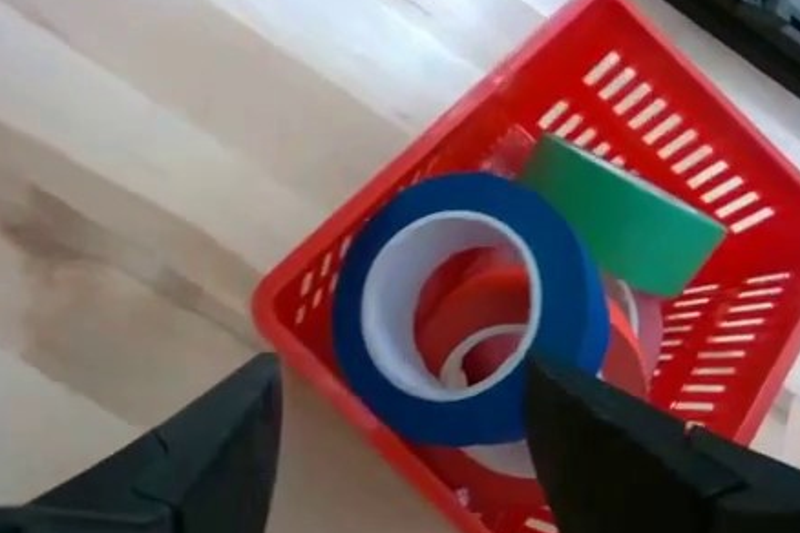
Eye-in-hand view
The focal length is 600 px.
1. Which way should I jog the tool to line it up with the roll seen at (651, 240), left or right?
Right
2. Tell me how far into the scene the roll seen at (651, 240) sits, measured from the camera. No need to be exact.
0.16 m
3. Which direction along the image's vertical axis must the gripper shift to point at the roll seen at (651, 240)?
Up
